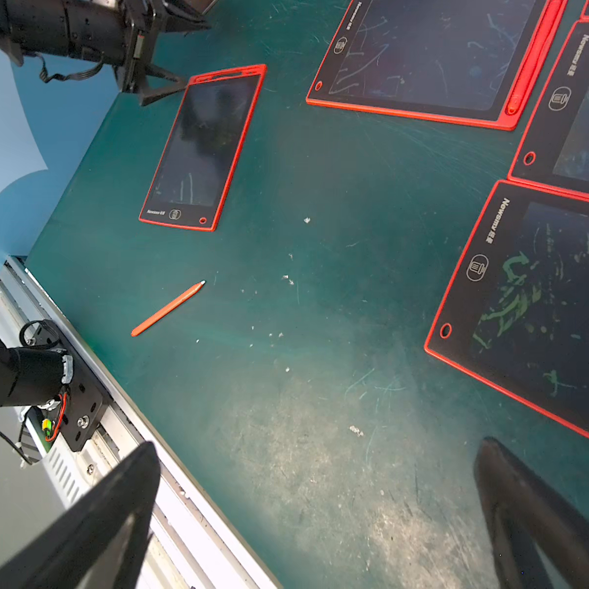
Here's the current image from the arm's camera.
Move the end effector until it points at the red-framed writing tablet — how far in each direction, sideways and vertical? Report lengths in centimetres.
15 left; 3 up

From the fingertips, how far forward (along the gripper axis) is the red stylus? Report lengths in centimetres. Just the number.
28

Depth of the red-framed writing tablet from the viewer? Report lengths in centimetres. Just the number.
45

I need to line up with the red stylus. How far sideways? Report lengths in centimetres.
18 left

